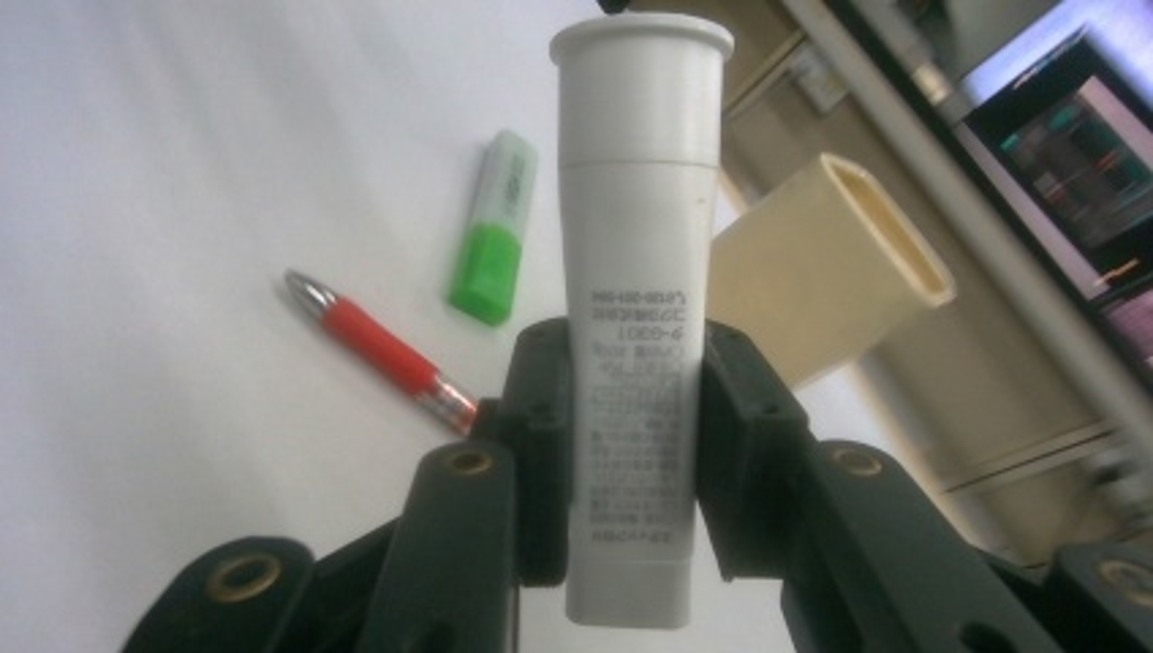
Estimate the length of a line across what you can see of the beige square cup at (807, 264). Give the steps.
Real size ≈ 8.0 cm
Edge pixels: (759, 203), (872, 346)
Size in pixels = √((872 - 759)² + (346 - 203)²) = 182 px
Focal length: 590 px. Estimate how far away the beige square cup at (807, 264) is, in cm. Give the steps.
Distance from the camera = focal length · real size / size in pixels = 590 · 8.0 / 182 = 25.9 cm
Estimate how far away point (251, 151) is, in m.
0.20
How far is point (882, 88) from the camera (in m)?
1.41
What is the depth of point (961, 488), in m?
1.52
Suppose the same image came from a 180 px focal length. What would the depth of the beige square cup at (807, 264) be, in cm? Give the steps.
Distance from the camera = focal length · real size / size in pixels = 180 · 8.0 / 182 = 7.9 cm
